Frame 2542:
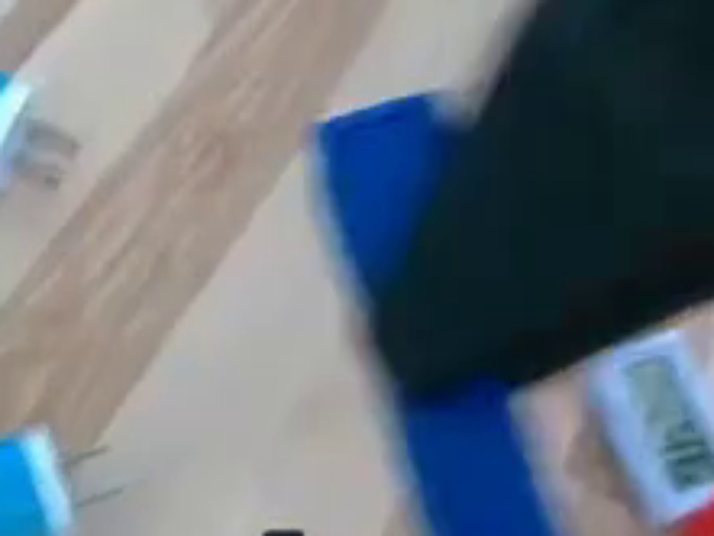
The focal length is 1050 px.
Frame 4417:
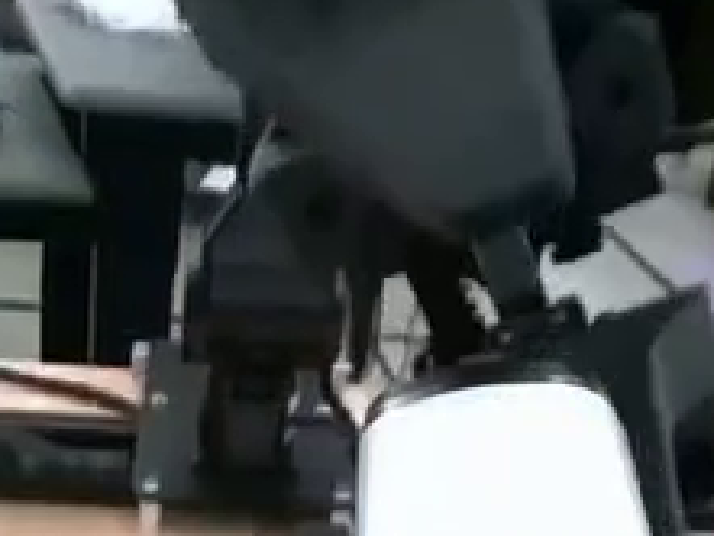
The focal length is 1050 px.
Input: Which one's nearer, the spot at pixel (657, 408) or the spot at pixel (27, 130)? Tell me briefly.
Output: Pretty sure it's the spot at pixel (657, 408).
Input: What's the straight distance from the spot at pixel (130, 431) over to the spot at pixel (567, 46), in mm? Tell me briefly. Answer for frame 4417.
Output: Just about 502 mm.
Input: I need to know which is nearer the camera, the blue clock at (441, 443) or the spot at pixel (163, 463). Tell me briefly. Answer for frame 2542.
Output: The blue clock at (441, 443) is the nearer one.
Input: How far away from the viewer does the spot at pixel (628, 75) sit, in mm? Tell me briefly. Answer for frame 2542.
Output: Looks like 107 mm.
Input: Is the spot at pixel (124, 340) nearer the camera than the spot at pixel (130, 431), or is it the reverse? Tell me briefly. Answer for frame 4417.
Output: The spot at pixel (130, 431) is nearer the lens.
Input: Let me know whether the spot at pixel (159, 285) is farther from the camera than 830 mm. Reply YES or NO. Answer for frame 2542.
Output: NO
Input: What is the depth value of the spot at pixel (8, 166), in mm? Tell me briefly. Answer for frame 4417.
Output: Roughly 953 mm.
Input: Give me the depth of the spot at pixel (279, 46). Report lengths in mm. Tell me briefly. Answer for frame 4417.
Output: About 123 mm.
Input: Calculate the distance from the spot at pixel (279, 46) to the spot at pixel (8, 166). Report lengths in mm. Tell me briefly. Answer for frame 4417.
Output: They're about 883 mm apart.
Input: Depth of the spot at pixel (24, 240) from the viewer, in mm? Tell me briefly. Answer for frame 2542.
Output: Approximately 333 mm.
